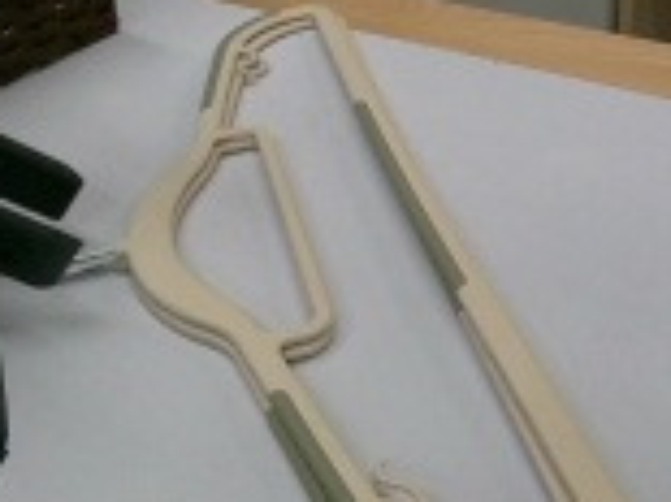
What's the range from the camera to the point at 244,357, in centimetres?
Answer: Its depth is about 32.8 centimetres.
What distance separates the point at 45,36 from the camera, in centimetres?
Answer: Depth: 54.0 centimetres.
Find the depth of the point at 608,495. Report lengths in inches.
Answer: Looks like 10.4 inches.
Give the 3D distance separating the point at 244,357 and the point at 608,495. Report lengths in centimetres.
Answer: Around 12.9 centimetres, point to point.
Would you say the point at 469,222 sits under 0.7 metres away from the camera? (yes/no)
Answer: yes
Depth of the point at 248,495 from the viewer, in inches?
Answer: I'd say 11.2 inches.
